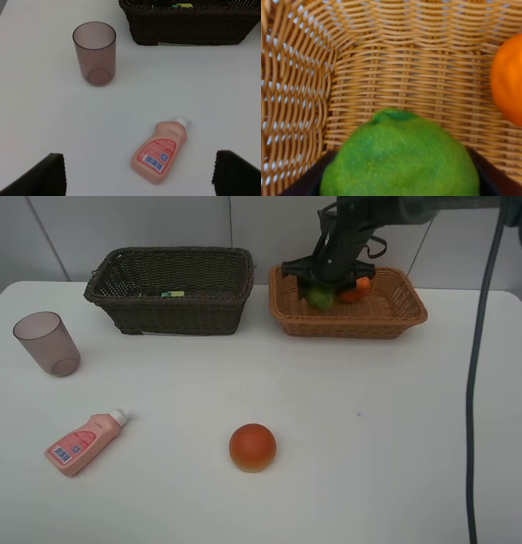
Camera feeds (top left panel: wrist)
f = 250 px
what length is the upright mauve cup near x=95, y=53 11.1 centimetres, roughly.
Find the true width of the upright mauve cup near x=95, y=53. About 6.4 centimetres.
Can you estimate how far the pink bottle near x=160, y=151 is from the upright mauve cup near x=95, y=53? About 17.9 centimetres apart.
